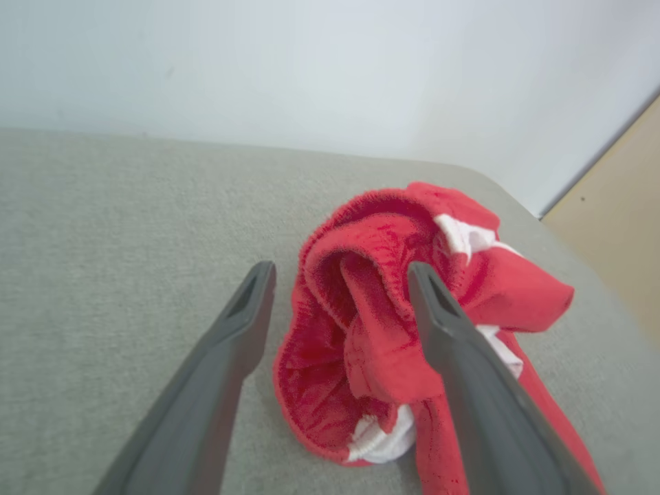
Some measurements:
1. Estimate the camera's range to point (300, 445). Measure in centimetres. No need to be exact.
That's 16 centimetres.
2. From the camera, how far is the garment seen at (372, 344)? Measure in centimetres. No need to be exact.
It's about 13 centimetres away.
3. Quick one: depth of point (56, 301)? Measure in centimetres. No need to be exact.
Roughly 16 centimetres from the viewpoint.
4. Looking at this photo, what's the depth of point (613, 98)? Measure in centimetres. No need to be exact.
Estimated at 89 centimetres.
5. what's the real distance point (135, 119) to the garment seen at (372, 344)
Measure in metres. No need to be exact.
That's roughly 0.48 metres.
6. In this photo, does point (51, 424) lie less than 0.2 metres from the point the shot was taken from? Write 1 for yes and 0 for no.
1
